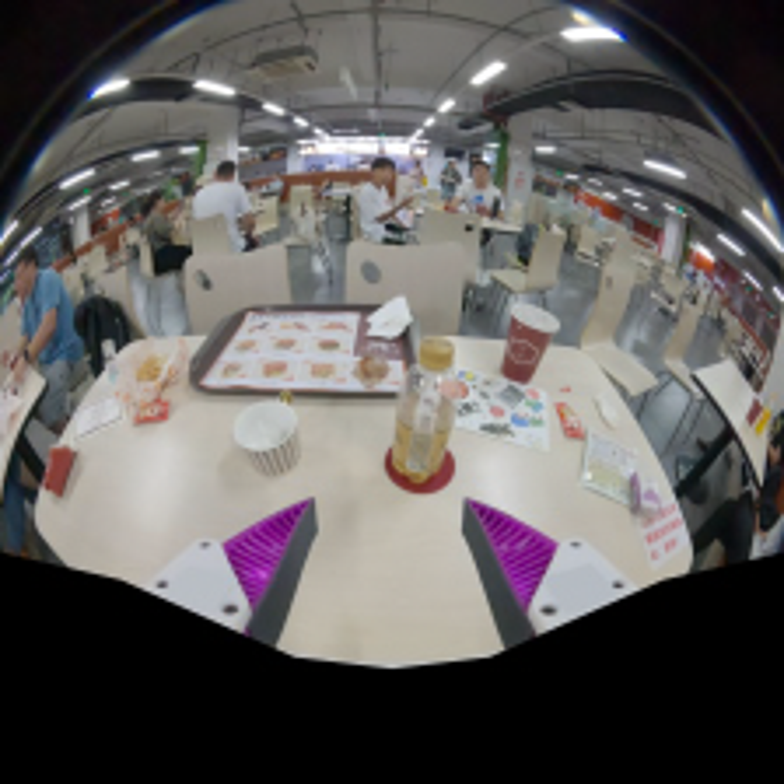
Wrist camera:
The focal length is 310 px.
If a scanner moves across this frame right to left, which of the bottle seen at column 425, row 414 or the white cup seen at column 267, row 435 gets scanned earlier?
the bottle
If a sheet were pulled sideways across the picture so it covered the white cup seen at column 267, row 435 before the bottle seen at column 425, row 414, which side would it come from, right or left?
left
